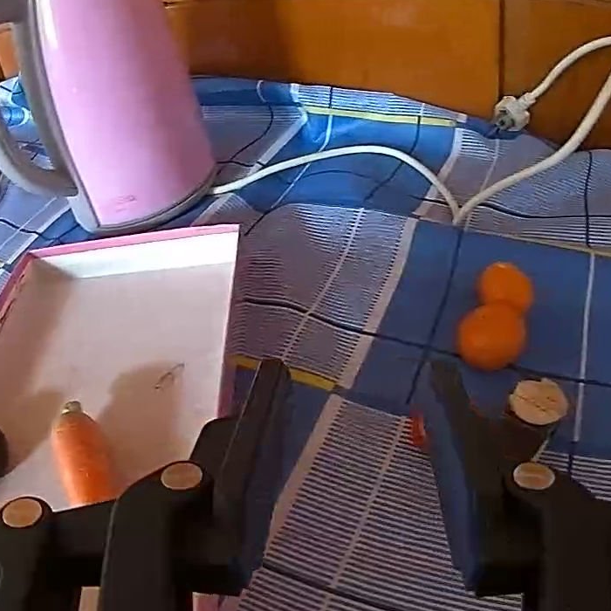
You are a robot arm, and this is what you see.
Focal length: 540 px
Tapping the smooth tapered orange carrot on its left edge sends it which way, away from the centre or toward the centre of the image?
toward the centre
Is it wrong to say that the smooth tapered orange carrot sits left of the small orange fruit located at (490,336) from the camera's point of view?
no
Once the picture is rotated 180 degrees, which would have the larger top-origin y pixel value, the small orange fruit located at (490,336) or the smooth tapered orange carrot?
the small orange fruit
